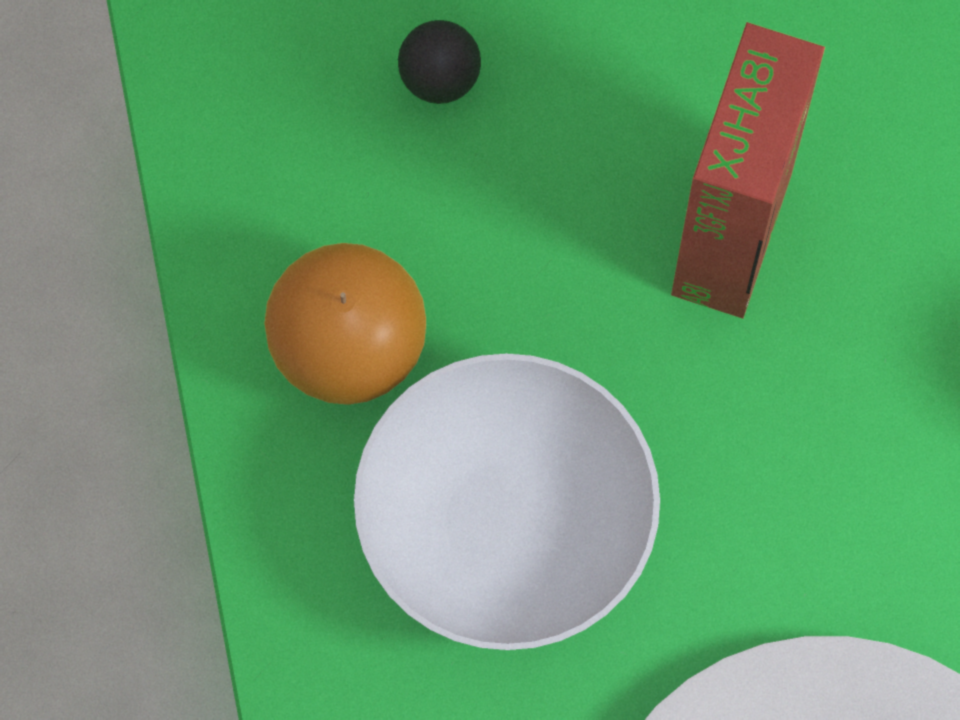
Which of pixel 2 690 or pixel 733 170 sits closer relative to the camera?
pixel 733 170

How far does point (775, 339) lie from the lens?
74.08 inches

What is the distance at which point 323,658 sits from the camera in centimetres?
183.2

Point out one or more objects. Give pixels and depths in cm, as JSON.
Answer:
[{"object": "bowl", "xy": [507, 501], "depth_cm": 185.2}]

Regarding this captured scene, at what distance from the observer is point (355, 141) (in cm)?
191.1

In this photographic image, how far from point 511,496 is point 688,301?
0.138m

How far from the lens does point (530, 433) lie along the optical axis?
6.093 ft

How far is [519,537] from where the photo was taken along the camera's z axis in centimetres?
184.7

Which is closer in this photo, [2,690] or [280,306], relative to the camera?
[280,306]

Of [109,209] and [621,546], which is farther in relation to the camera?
[109,209]

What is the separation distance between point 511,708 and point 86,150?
0.971 meters

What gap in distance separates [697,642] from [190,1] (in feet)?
1.402

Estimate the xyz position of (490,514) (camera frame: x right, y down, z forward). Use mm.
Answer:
(5, 77, 1850)

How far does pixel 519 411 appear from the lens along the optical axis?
1.853 m

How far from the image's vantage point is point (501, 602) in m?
1.835

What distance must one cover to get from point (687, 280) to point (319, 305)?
0.189 meters

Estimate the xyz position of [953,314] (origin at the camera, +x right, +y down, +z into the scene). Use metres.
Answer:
(0.241, -0.023, 1.886)

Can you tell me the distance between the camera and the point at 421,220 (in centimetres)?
189.9
